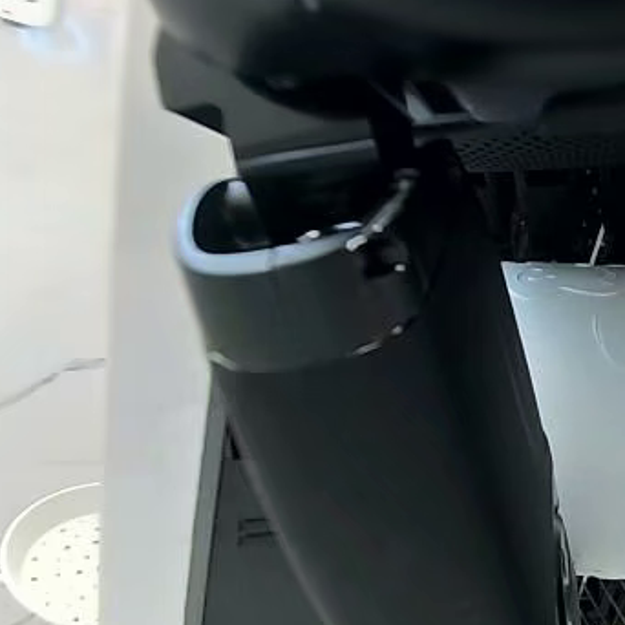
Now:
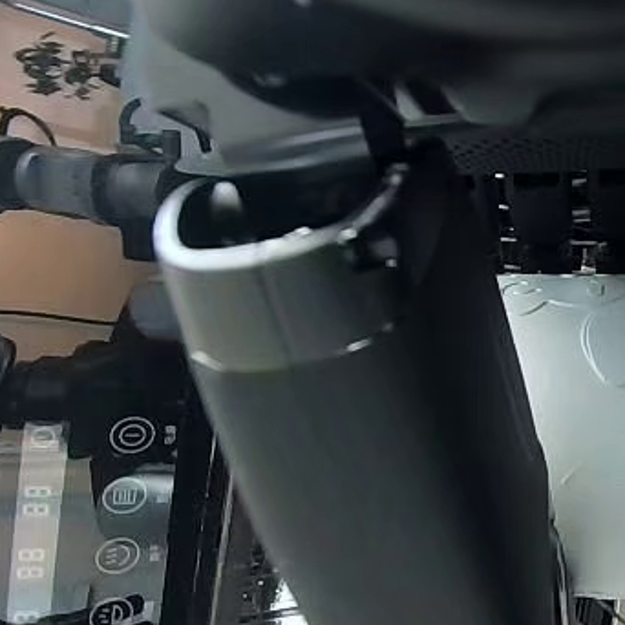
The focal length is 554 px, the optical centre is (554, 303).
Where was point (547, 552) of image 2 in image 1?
on the gripper
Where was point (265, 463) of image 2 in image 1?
on the gripper
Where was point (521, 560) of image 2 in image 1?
on the gripper
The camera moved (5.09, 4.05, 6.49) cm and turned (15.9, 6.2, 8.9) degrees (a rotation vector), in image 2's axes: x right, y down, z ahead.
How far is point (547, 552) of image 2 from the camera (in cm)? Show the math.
Match in image 1: it moves with the camera, so can't triangulate
Estimated depth ≈ 9.0 cm
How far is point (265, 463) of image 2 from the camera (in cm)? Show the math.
Match in image 1: it moves with the camera, so can't triangulate
Estimated depth ≈ 6.3 cm
